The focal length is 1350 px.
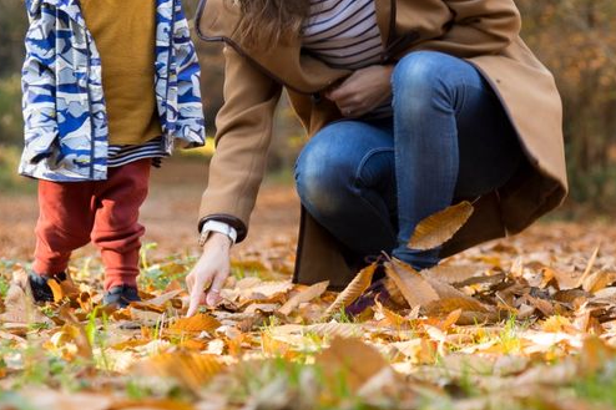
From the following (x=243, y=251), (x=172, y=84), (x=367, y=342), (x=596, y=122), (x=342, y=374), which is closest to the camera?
(x=342, y=374)

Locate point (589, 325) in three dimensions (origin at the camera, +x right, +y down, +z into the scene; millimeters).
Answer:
(625, 268, 3012)

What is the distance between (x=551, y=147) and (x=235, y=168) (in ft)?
2.99

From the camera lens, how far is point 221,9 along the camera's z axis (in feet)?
12.9

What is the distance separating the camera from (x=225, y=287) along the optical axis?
4.58 m

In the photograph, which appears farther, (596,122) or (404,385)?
(596,122)

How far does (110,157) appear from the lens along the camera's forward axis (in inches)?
176

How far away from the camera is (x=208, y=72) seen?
2867 centimetres

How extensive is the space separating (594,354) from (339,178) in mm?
1750

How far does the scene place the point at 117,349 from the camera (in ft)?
9.34

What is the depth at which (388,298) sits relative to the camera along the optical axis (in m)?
3.76

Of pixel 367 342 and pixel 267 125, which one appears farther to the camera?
pixel 267 125

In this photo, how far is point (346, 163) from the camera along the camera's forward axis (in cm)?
387

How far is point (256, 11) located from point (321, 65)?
0.97ft

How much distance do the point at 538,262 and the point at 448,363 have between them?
3079mm

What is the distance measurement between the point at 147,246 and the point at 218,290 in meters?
2.88

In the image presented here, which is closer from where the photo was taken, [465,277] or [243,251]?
[465,277]

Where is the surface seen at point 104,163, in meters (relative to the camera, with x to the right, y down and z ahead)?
(-0.66, -0.13, 4.35)

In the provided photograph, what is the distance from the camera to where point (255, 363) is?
94.7 inches

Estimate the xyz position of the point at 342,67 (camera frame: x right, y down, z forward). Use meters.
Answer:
(0.10, -0.42, 4.07)

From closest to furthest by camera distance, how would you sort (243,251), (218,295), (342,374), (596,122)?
(342,374) → (218,295) → (243,251) → (596,122)

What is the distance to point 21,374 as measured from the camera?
2483 millimetres

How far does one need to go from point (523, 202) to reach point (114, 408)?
2466 mm
